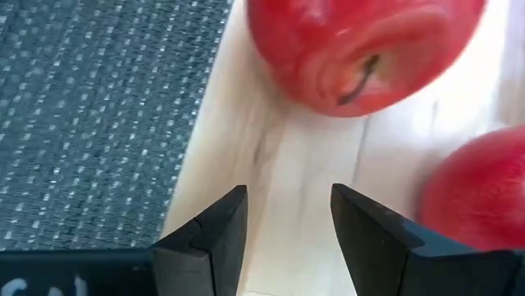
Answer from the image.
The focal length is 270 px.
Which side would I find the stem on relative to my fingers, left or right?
right
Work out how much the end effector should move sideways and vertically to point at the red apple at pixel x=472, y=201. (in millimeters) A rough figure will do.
75 to the right / 1 down
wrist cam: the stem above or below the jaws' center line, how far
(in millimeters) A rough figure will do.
51 up
